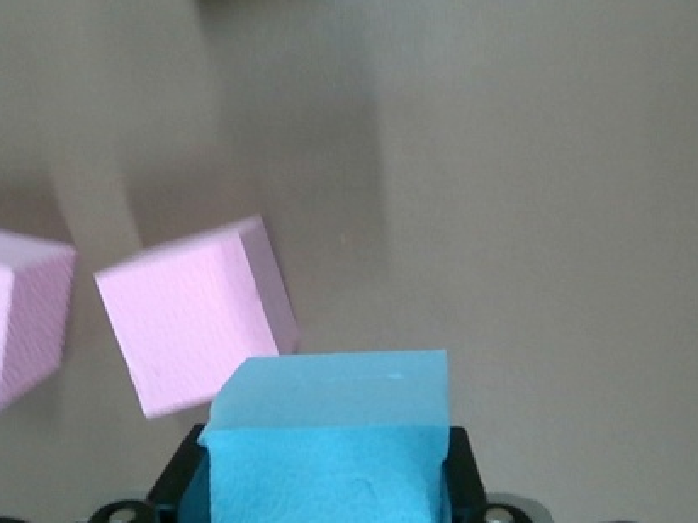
<question>How far away does the lighter blue block seen at x=330, y=406 sit from the point where this was shot (millimetres)? A rough figure will do.</question>
<answer>Around 152mm</answer>
<question>What's farther from the viewpoint: the point at x=58, y=484 or the point at x=303, y=522?</question>
<answer>The point at x=58, y=484</answer>
<question>Give the depth of the point at x=590, y=388 relative to the camera. Measure in millimetres. A rough figure will do.</question>
<answer>Around 327mm</answer>
